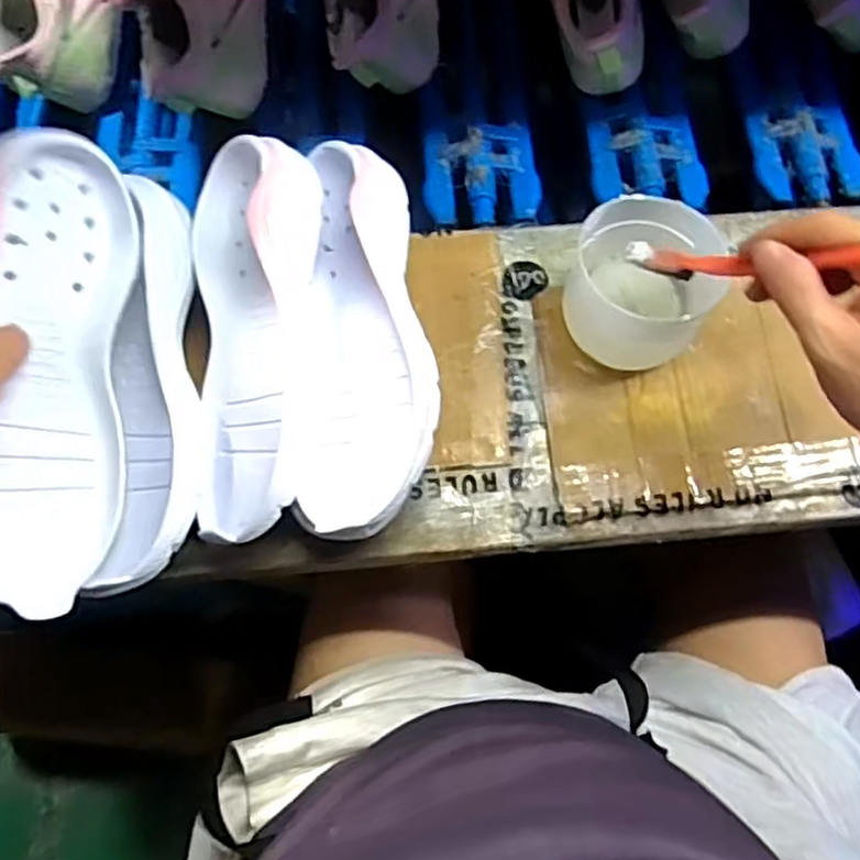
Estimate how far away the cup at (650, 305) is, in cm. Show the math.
Edges: (645, 194), (645, 371)
Actual span: about 11.6 cm
Apparent span = 371 - 194 = 177 px
Focal length: about 750 px
Distance = focal length * actual span / apparent span = 750 * 11.6 / 177 = 49.2 cm
